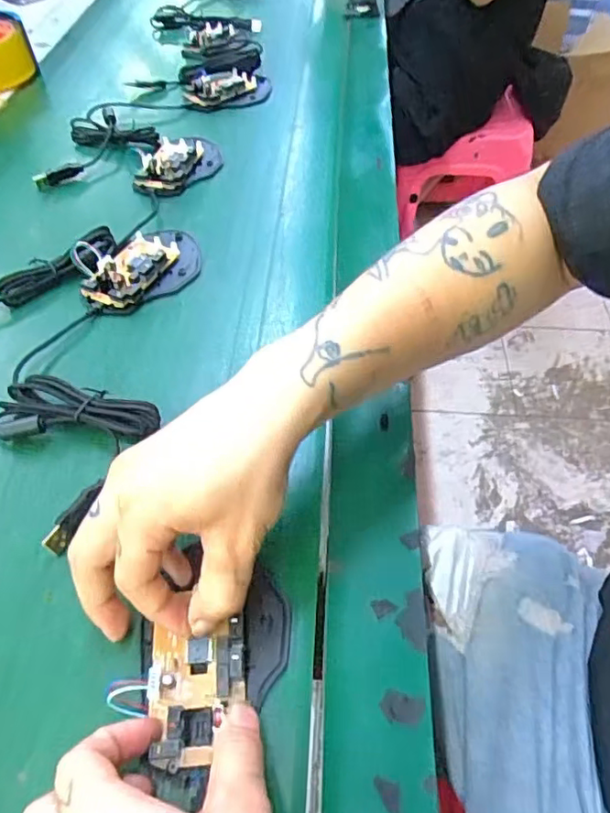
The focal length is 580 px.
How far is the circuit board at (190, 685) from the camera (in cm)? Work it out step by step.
Edge pixels: (164, 629), (170, 773)
Actual size ≈ 6.6 cm
Size in the image = √((170 - 164)² + (773 - 629)²) = 144 px
Distance from the camera = focal length · actual size / size in the image = 580 · 6.6 / 144 = 26.6 cm
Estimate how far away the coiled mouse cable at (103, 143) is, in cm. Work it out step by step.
Edge pixels: (33, 180), (156, 129)
Actual size ≈ 13.8 cm
Size in the image = √((156 - 33)² + (180 - 129)²) = 133 px
Distance from the camera = focal length · actual size / size in the image = 580 · 13.8 / 133 = 60.2 cm
